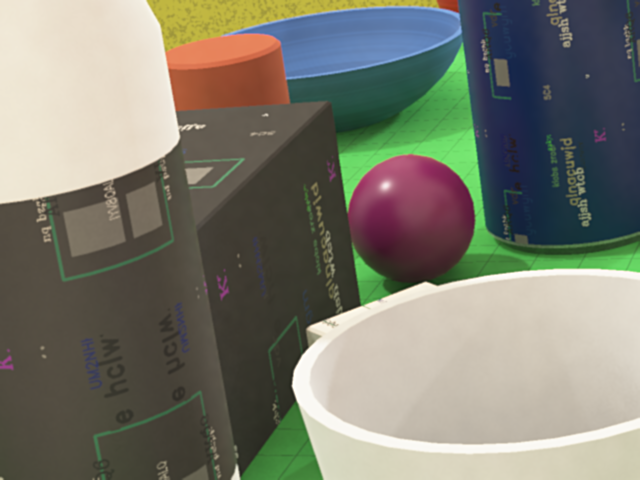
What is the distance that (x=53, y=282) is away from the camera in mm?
358

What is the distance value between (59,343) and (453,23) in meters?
0.503

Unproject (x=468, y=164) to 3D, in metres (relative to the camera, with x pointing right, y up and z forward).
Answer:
(0.060, 0.030, 0.735)

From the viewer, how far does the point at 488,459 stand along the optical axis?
0.295m

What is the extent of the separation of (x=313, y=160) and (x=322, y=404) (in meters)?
0.220

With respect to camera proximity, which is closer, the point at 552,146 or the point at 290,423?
the point at 290,423

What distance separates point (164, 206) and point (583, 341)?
0.088 metres

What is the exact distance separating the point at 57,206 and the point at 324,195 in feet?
0.706

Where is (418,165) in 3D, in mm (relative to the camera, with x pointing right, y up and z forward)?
(32, 24, 598)

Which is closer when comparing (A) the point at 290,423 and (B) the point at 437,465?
(B) the point at 437,465

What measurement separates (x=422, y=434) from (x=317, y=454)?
1.82 inches

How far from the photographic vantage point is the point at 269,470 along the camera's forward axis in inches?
19.37

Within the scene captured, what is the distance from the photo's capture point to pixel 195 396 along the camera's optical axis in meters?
0.382

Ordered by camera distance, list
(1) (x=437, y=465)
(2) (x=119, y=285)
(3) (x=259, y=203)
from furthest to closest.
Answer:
(3) (x=259, y=203) → (2) (x=119, y=285) → (1) (x=437, y=465)

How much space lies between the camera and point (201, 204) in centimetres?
48.5

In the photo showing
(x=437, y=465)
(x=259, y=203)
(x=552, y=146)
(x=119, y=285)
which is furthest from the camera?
(x=552, y=146)

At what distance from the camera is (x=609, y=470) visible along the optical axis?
297 mm

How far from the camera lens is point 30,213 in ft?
1.160

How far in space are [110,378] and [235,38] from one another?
0.314 m

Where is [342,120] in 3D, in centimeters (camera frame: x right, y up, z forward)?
(1.0, 5.2, 79.0)

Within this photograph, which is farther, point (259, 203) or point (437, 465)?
point (259, 203)

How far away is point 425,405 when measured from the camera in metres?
0.368

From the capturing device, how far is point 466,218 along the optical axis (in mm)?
598
